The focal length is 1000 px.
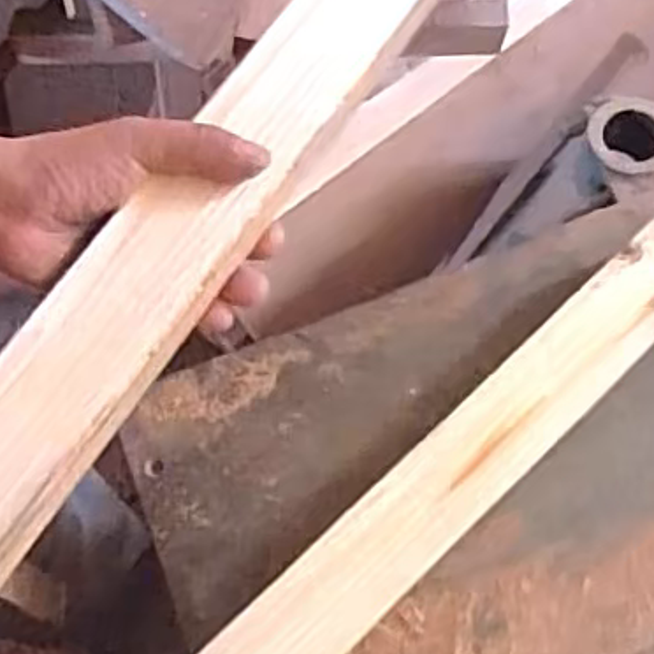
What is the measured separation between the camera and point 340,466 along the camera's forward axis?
0.632 m

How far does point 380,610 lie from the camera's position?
57.2cm

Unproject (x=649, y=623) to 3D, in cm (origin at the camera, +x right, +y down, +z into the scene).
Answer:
(18.7, 17.1, 59.0)

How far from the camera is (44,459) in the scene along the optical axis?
42.8cm

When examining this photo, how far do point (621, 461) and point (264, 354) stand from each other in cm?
23.4

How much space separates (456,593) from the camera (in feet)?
1.973

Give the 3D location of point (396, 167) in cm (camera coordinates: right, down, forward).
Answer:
(7.6, -17.7, 110.1)

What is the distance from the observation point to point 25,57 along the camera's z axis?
940mm

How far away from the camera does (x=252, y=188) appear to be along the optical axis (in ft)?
1.530

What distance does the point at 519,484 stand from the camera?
618mm

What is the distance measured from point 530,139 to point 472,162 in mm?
66

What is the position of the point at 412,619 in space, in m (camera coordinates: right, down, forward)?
(0.050, 0.172, 0.597)

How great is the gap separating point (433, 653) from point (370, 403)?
0.155 meters

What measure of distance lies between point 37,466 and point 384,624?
25.6 centimetres

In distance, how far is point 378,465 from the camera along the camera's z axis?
632mm

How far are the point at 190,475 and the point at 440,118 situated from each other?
1.985ft

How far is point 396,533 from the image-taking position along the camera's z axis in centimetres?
58.2
